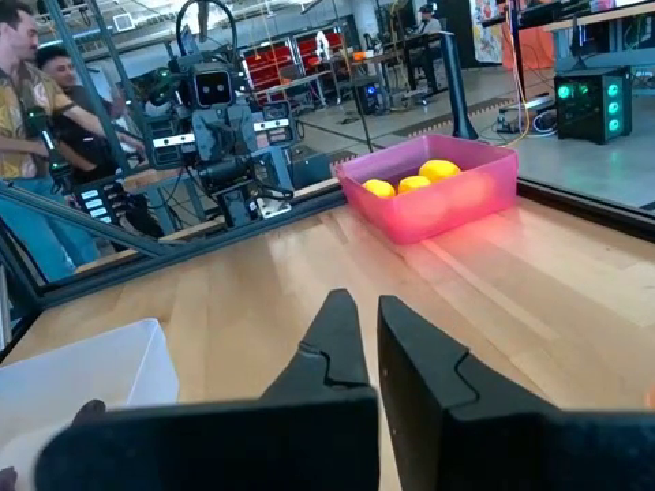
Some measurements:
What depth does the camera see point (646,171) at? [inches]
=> 104 inches or so.
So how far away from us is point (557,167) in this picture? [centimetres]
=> Approximately 312 centimetres.
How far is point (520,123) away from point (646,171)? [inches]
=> Just about 61 inches.
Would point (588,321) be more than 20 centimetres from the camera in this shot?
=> yes
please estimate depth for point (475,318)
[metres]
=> It's roughly 0.37 metres from the lens.
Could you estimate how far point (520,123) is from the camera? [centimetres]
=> Somewhere near 403 centimetres.
